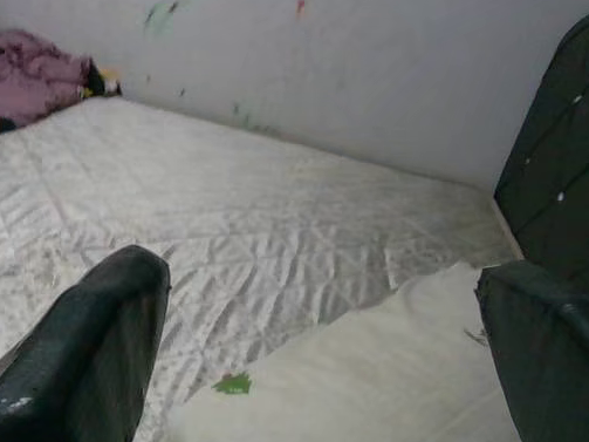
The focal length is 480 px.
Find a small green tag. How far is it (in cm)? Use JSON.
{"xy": [237, 385], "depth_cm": 47.5}
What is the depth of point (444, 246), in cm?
107.9
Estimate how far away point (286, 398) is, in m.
0.447
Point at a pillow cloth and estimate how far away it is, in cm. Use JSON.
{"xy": [370, 429], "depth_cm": 41.2}
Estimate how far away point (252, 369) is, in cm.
50.3
